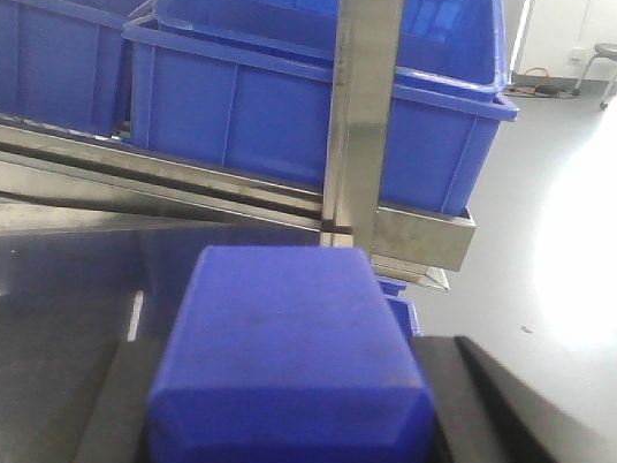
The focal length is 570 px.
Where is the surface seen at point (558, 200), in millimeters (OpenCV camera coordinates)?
(1123, -138, 2626)

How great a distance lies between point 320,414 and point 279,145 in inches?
25.88

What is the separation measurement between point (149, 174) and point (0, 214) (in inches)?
6.95

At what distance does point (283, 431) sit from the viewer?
76 millimetres

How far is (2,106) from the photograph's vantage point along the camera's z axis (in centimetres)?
75.6

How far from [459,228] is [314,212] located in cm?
18.5

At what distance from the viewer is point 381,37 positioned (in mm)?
588

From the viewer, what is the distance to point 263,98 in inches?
27.24

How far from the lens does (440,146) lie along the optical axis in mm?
711

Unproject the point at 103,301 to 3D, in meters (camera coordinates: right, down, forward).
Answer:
(-0.187, 0.063, 0.515)

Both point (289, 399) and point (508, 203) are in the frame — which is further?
point (508, 203)

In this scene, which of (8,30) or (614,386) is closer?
(8,30)

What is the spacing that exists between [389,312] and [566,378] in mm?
1658

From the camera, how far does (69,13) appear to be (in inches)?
27.68

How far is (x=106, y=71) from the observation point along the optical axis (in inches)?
29.34

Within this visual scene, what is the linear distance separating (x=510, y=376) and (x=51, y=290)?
507 millimetres

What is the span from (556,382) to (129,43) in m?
1.36

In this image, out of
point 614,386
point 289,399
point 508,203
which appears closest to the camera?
point 289,399

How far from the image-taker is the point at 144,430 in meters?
0.08

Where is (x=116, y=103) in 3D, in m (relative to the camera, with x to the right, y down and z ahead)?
(-0.263, -0.176, 0.772)

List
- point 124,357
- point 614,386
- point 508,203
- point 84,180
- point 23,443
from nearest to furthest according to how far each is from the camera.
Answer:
point 124,357 → point 23,443 → point 84,180 → point 614,386 → point 508,203

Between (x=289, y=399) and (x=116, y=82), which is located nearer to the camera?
(x=289, y=399)

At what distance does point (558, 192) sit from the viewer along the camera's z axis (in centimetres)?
270.8
